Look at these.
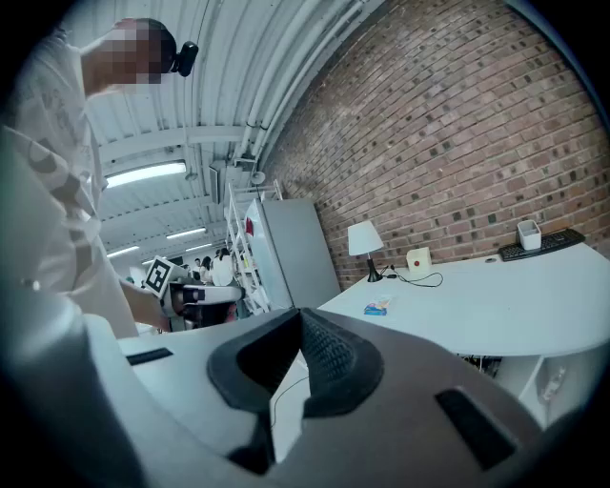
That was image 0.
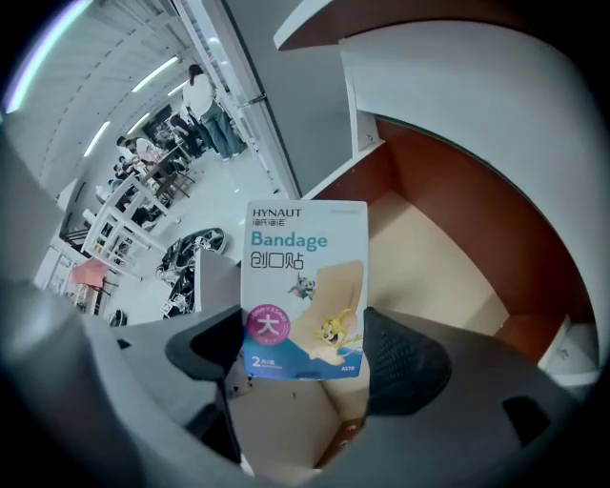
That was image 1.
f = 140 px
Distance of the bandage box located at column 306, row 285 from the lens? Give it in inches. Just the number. 3.5
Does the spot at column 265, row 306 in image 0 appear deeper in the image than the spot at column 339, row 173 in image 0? Yes.
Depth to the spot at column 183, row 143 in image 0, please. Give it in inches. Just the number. 50.8
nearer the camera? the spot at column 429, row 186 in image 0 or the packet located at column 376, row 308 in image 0 packet located at column 376, row 308 in image 0
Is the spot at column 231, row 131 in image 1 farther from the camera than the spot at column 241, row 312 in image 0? No.
